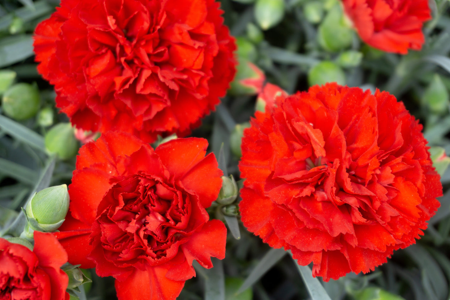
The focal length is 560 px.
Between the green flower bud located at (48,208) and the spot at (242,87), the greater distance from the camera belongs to the spot at (242,87).
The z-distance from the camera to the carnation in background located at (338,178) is 14.6 cm.
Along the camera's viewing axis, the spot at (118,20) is 16.2 cm out.
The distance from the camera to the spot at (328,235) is 14.5 cm.
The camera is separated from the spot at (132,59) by 16.4 cm.
